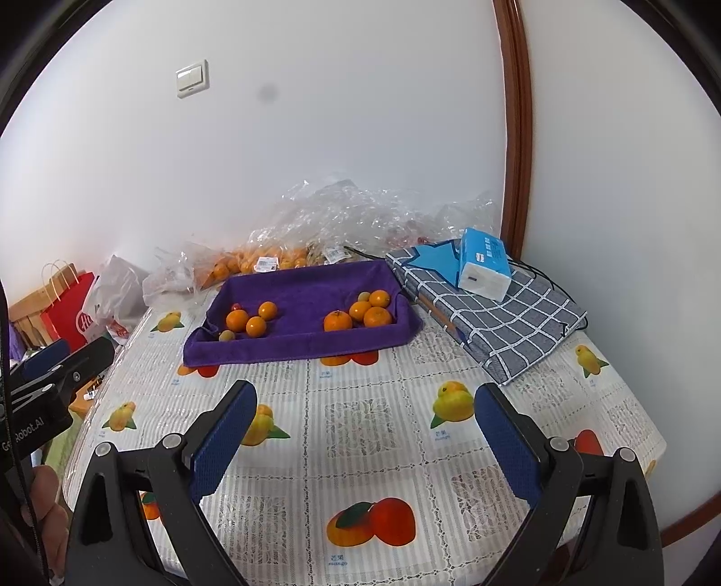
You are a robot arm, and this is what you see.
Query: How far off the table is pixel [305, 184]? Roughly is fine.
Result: 7 inches
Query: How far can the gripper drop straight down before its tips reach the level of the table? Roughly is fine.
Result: 7 inches
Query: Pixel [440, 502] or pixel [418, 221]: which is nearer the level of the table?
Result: pixel [440, 502]
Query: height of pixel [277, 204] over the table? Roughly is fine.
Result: 5 inches
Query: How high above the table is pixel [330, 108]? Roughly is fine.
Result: 14 inches
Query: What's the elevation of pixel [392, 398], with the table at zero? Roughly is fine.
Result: 0 inches
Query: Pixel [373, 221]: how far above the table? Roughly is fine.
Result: 3 inches
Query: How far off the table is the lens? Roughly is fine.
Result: 11 inches
